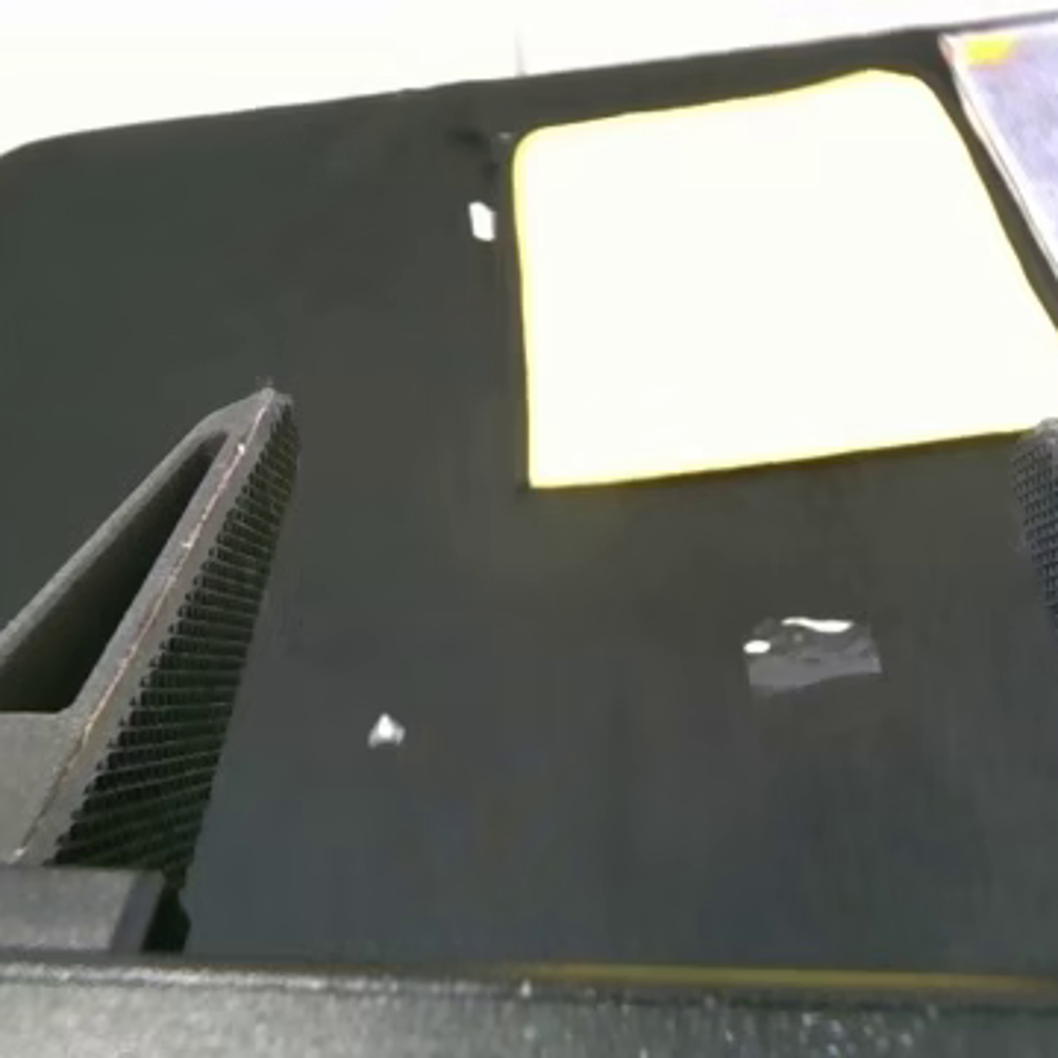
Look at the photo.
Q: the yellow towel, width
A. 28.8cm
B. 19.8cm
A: A
